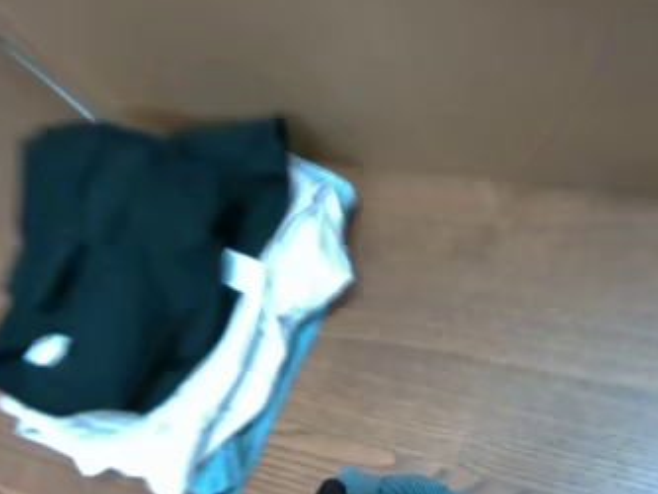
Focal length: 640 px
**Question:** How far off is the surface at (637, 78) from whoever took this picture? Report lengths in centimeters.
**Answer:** roughly 39.4 cm

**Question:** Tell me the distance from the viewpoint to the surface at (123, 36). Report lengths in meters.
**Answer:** roughly 0.527 m

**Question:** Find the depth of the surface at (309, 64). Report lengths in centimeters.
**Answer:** roughly 48.4 cm

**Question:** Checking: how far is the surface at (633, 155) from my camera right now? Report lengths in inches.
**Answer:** roughly 18.5 in

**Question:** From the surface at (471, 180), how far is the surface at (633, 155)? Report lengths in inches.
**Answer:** roughly 5.8 in

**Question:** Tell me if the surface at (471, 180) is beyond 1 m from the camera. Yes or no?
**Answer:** no

